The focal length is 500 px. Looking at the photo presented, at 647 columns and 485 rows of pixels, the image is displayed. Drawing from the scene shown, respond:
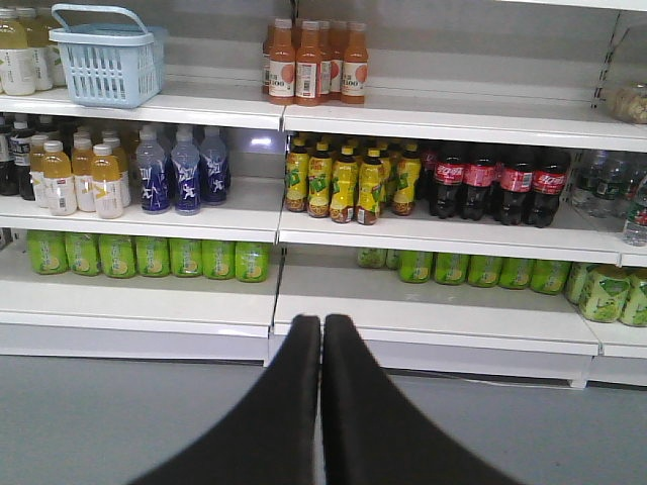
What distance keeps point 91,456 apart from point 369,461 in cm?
127.4

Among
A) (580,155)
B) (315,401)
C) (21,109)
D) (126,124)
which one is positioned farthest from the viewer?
(580,155)

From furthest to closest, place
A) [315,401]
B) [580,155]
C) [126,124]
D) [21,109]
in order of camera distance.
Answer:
[580,155] → [126,124] → [21,109] → [315,401]

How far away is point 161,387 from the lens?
1.321 metres

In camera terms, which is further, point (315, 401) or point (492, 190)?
point (492, 190)

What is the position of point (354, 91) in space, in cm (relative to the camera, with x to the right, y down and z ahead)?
(8.7, -35.4, 130.5)

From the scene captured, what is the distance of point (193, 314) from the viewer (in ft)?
4.452

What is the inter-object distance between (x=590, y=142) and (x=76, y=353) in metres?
1.432

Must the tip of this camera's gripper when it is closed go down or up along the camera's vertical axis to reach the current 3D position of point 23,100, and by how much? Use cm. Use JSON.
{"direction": "up", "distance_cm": 31.6}

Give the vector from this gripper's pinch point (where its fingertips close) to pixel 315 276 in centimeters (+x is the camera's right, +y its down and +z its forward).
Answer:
(-1.6, 12.3, 143.1)

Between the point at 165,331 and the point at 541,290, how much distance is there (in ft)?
3.651

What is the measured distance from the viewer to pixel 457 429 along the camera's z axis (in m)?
1.217

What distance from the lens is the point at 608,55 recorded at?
1408 mm

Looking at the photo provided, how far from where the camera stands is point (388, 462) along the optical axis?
0.063 metres

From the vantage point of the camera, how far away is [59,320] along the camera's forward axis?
132.2cm

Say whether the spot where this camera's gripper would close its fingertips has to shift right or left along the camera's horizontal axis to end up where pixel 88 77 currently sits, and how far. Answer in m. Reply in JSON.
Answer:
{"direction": "left", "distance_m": 0.498}

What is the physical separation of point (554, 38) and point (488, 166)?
1.358 feet

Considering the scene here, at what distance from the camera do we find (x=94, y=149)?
121.6cm

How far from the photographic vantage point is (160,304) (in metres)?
1.387

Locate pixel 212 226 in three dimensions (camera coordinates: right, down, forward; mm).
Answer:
(-278, -1, 1286)

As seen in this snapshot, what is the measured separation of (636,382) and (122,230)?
1471 millimetres

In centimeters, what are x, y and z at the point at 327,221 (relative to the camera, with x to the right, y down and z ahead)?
(1.6, -1.4, 134.1)

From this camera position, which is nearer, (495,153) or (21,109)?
(21,109)

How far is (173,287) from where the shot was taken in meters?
1.464

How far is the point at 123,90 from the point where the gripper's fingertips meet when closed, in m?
1.116

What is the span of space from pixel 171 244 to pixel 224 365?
382 millimetres

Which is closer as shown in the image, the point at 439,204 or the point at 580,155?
the point at 439,204
